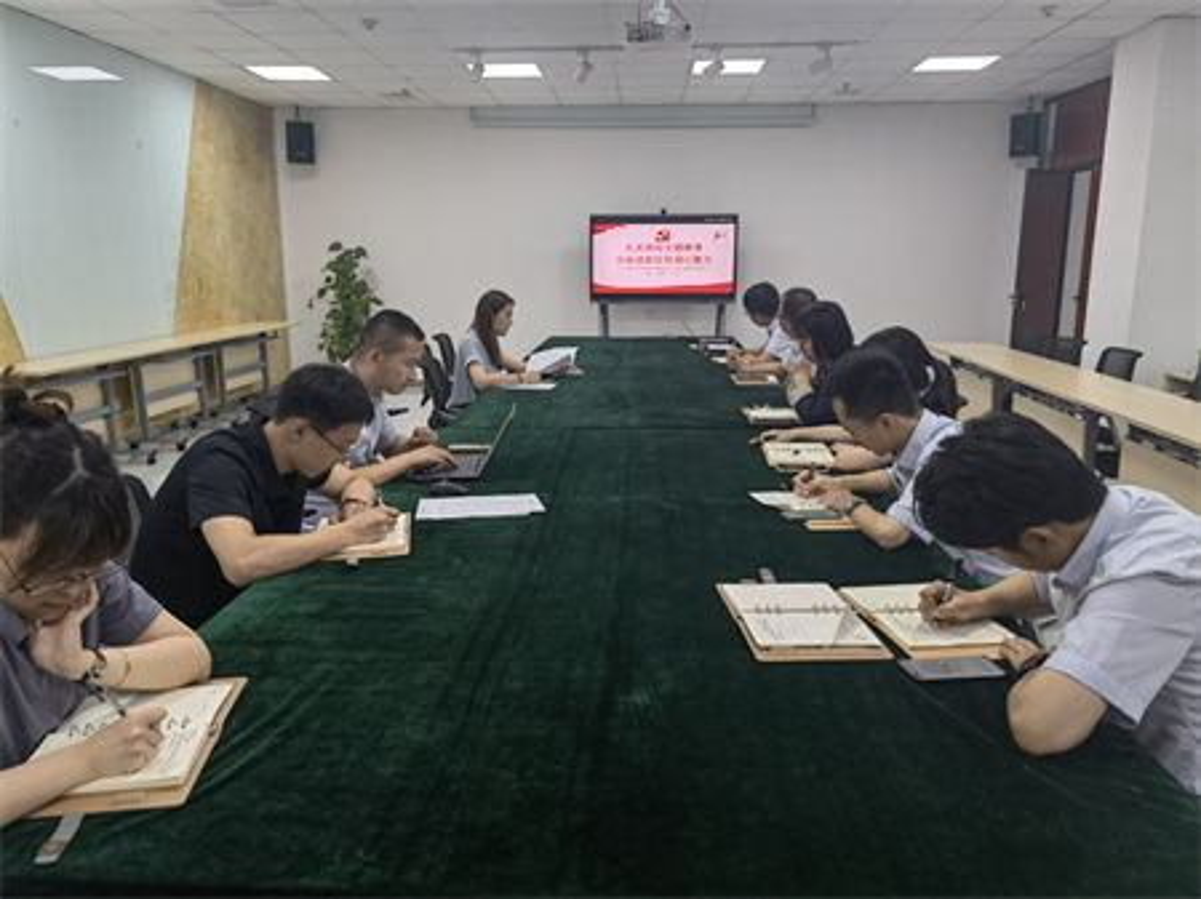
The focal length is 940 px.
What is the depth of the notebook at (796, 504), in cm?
248.7
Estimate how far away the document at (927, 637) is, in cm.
167.5
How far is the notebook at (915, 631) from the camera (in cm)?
167.5
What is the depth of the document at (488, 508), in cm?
243.7
